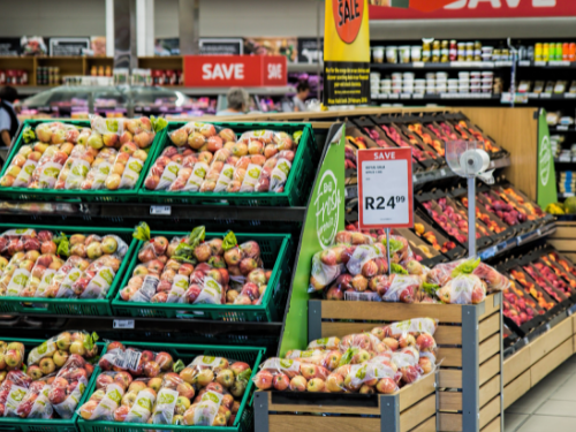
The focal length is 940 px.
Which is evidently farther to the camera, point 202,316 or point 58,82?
point 58,82

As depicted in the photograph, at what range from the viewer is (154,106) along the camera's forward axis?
490 inches

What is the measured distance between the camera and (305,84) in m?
12.4

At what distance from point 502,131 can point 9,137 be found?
557cm

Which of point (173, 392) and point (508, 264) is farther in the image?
point (508, 264)

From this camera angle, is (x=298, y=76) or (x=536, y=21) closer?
(x=536, y=21)

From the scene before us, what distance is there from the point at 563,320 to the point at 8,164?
349cm

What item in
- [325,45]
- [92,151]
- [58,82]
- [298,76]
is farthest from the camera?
[298,76]

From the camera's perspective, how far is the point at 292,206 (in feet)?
12.1

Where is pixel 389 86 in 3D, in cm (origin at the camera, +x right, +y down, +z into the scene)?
(111, -140, 1018)

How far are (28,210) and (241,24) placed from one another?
18381mm

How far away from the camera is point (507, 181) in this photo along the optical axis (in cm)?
698

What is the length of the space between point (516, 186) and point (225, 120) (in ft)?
10.7

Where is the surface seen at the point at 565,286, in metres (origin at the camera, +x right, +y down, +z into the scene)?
(1.85, 0.47, 6.23)

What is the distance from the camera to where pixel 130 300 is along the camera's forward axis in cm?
357

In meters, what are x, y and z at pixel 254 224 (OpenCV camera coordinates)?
(-0.14, 0.03, 3.76)

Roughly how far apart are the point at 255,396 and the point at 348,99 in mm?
2983

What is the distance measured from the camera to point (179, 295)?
3.55 meters

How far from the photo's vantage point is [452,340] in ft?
11.9

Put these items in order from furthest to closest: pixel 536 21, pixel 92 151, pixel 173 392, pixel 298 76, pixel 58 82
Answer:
pixel 298 76 > pixel 58 82 > pixel 536 21 > pixel 92 151 > pixel 173 392

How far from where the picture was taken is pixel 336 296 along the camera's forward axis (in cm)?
383

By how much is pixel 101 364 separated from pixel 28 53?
515 inches

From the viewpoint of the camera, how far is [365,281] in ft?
12.5
